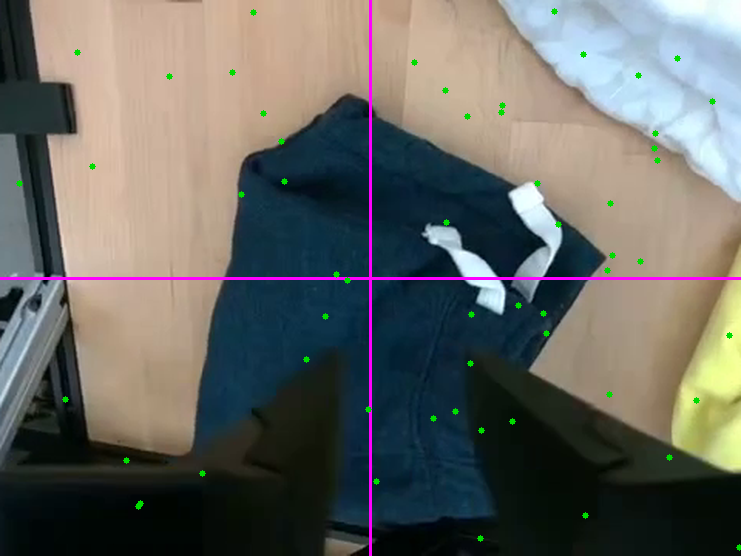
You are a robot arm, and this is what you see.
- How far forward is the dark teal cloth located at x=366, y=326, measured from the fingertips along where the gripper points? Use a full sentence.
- Moving straight along its axis, the tool tip reaches the level of the dark teal cloth located at x=366, y=326 after 4.4 in.
